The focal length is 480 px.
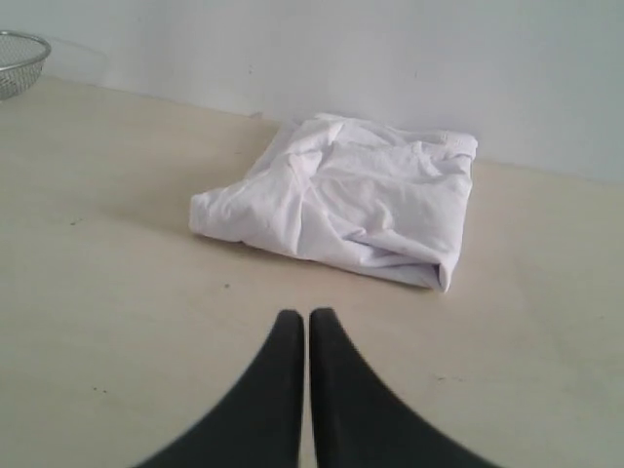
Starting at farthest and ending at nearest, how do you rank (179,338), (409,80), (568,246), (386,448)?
(409,80)
(568,246)
(179,338)
(386,448)

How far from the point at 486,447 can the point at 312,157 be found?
0.343 meters

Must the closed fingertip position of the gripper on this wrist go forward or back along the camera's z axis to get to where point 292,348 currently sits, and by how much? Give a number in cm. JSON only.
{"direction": "back", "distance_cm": 2.5}

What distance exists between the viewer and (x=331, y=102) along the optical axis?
666mm

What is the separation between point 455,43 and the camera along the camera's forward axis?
1.912ft

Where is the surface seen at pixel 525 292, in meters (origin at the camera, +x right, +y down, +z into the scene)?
(0.191, 0.070, 0.431)

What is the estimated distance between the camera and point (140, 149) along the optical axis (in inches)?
23.18

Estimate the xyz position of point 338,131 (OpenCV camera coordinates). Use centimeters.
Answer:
(3.6, -10.4, 60.6)

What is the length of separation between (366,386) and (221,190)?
1.198 feet

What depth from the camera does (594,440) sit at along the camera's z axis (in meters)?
0.312

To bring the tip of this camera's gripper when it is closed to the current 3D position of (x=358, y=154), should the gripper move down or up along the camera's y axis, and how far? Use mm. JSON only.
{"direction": "up", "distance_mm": 101}

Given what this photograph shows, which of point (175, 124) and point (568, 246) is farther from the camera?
point (175, 124)

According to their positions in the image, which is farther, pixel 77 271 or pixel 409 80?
pixel 409 80

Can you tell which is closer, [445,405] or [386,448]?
[386,448]

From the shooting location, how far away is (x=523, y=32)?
0.557 metres

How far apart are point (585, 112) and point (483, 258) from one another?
267 mm

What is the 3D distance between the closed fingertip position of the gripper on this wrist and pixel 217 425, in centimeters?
5.2

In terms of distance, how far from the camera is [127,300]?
0.373 m

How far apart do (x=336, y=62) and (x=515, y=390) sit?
0.450 metres

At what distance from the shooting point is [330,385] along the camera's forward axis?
82mm

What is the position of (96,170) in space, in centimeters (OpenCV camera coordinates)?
(-23.8, -4.8, 53.7)

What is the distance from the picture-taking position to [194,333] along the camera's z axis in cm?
35.3

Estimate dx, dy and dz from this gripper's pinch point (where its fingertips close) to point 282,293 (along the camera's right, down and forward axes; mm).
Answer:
(-23, 35, 278)

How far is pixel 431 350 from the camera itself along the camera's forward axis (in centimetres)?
36.1

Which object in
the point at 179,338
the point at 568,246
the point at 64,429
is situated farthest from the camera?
the point at 568,246

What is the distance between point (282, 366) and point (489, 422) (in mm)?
278
